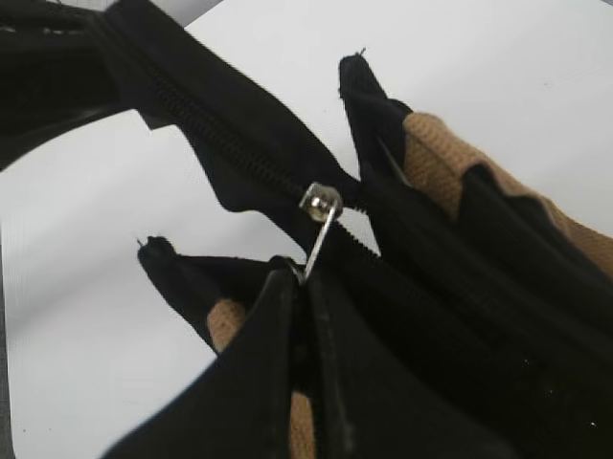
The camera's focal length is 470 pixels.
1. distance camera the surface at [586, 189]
The depth is 0.277 m.
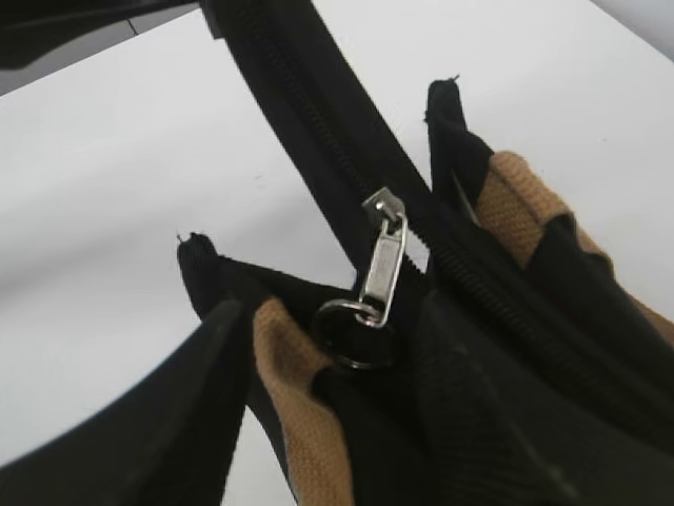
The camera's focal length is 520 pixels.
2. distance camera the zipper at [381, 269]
The depth is 0.121 m.
